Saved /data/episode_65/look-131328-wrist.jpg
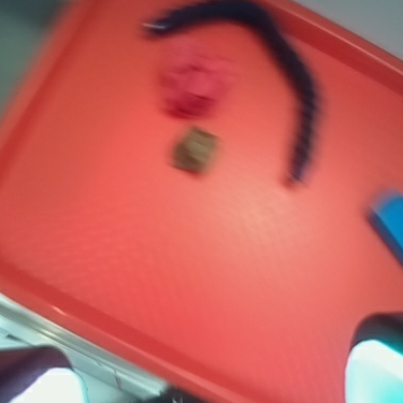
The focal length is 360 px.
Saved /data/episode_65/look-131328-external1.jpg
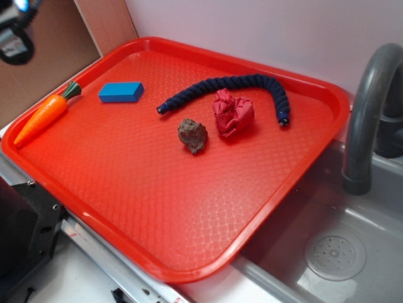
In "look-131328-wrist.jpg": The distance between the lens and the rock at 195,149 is 25.4 cm.
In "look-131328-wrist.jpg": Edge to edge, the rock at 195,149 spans 2.8 cm.
